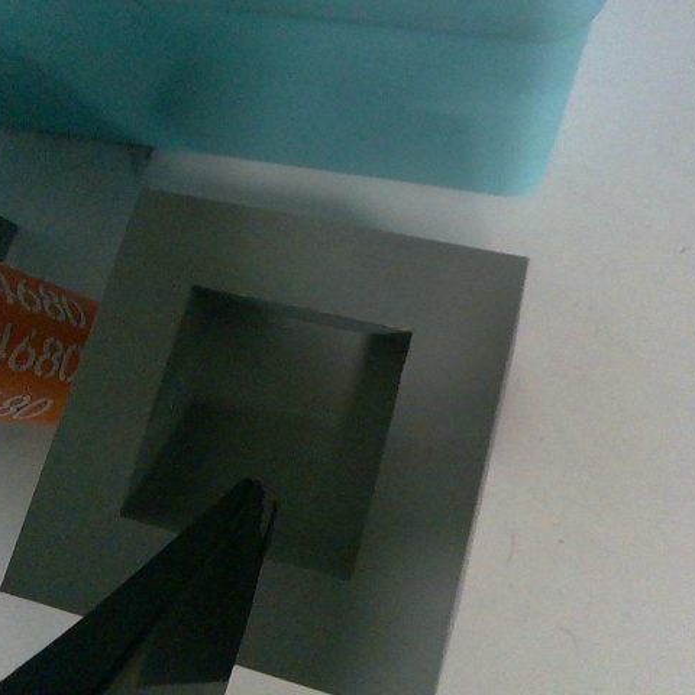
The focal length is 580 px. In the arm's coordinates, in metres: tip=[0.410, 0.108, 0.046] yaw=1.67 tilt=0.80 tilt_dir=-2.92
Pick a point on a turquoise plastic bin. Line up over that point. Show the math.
Turquoise plastic bin: pixel (281, 87)
Going straight down, the gripper lands at: (473, 485)
Gap right in the picture ≈ -0.053 m
Gap up in the picture ≈ 0.106 m
Picture right, in the arm's axes = (cos(yaw), sin(yaw)) = (cos(1.67), sin(1.67)) = (-0.099, 0.995)
Picture up, in the arm's axes = (-sin(yaw), cos(yaw)) = (-0.995, -0.099)
Move = gap right * picture right + gap up * picture up = -0.053 * (-0.099, 0.995) + 0.106 * (-0.995, -0.099) = (-0.100, -0.063) m
Goal = tip + move = (0.410, 0.108) + (-0.100, -0.063) = (0.310, 0.045) m
Length of the move = sqrt((-0.100)^2 + (-0.063)^2) = 0.118 m
Lined up before moving (within 0.02 m)? 0.118 >= 0.02, so no
